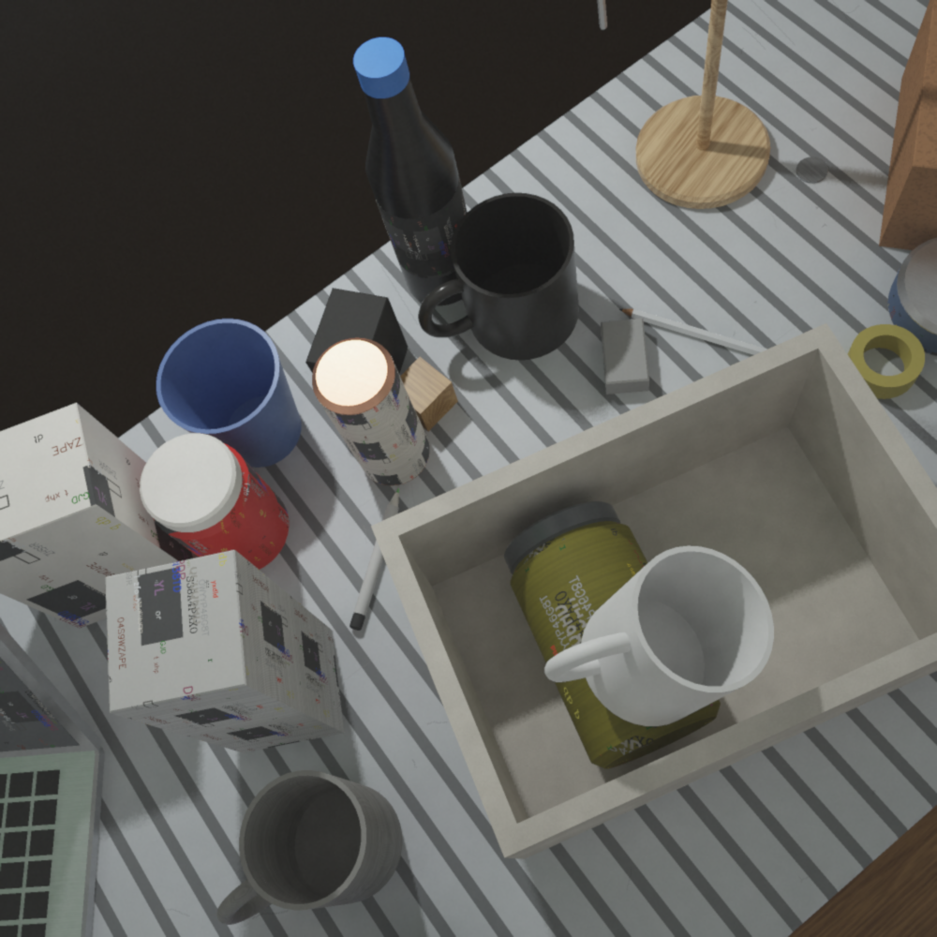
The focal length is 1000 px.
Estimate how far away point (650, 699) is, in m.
0.519
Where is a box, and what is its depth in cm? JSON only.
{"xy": [73, 515], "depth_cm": 57.8}
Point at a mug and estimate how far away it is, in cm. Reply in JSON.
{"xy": [682, 628], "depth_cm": 58.6}
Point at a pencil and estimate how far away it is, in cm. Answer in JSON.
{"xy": [693, 332], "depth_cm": 74.1}
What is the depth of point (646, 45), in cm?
143.1
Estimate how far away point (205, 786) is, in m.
0.675
